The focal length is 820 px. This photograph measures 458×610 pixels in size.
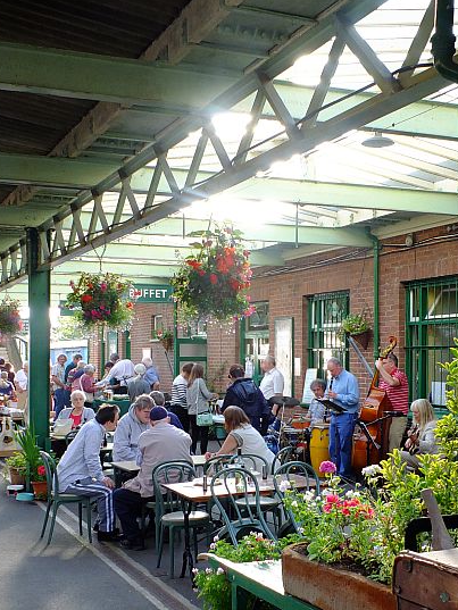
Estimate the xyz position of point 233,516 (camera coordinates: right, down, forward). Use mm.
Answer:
(40, 1911, 7286)

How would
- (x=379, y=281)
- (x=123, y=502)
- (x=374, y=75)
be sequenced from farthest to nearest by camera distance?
1. (x=379, y=281)
2. (x=123, y=502)
3. (x=374, y=75)

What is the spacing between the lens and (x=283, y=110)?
5.33m

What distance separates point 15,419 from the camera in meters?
15.4

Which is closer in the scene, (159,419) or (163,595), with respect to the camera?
(163,595)

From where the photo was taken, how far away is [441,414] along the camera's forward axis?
38.5 ft

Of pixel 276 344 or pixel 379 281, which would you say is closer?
pixel 379 281

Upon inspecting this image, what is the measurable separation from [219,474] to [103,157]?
10.5ft

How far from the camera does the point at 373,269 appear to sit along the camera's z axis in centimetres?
1343

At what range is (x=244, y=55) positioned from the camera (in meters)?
5.11

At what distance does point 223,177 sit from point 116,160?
6.40ft

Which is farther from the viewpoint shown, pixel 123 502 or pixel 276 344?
pixel 276 344

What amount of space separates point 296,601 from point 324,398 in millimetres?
8406

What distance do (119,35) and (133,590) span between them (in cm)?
420

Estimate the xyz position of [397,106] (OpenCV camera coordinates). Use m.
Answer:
(0.88, -1.03, 4.30)

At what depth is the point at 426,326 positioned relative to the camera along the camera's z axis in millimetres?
12271

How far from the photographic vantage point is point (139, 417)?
8.84 meters

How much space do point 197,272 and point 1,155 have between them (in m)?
2.55

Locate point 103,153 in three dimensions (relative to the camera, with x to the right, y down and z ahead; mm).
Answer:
(-1144, -1380, 7629)

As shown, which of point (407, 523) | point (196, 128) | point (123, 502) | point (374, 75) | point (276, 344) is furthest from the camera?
point (276, 344)

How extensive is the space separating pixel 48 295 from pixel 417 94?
28.1 feet

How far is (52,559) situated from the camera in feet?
24.7

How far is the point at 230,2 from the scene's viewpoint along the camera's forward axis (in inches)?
170
